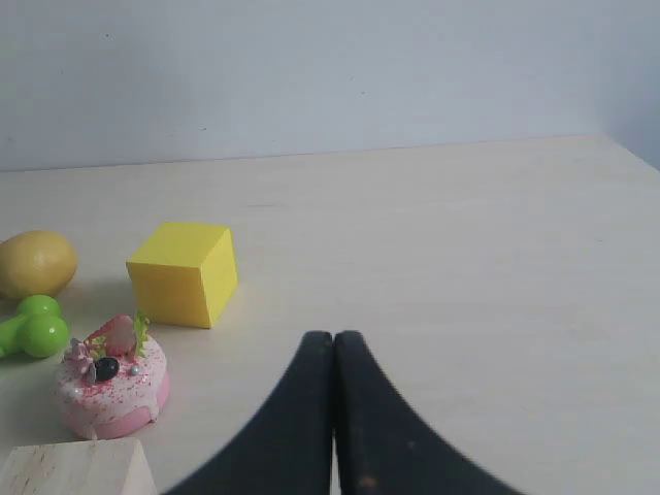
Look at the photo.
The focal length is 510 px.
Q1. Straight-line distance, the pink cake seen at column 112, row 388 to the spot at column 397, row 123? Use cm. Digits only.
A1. 49.4

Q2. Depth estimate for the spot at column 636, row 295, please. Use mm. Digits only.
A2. 416

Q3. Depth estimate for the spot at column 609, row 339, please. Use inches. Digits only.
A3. 14.7

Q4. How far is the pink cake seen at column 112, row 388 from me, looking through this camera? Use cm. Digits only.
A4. 29.9

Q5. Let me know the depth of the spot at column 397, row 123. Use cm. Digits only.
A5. 67.6

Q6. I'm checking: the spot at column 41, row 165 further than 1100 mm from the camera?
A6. No

